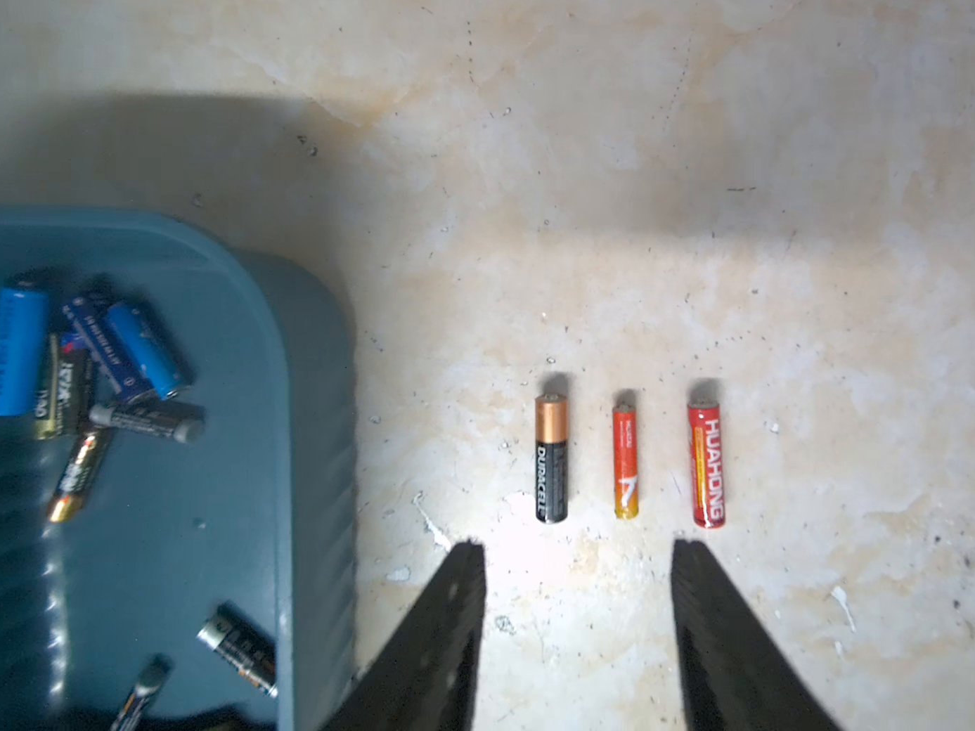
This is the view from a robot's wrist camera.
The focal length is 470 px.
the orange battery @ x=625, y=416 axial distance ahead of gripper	4 inches
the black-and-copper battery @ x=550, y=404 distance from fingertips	4 inches
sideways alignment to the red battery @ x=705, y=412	2 inches right
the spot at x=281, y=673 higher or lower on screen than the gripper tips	lower
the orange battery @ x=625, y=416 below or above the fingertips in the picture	above
